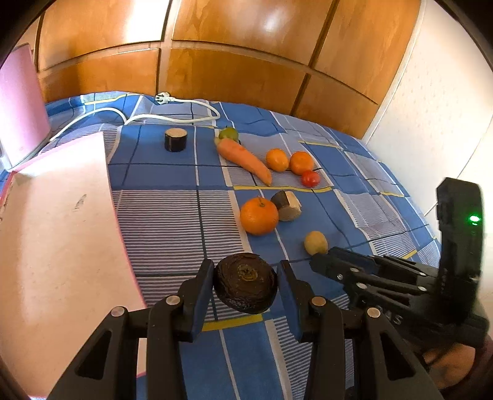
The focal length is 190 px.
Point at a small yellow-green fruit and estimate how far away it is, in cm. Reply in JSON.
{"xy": [315, 243], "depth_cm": 18.1}
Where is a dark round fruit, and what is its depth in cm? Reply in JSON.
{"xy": [245, 282], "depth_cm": 10.7}
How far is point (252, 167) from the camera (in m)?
0.257
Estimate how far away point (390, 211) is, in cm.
31.1
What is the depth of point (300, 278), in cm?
17.1
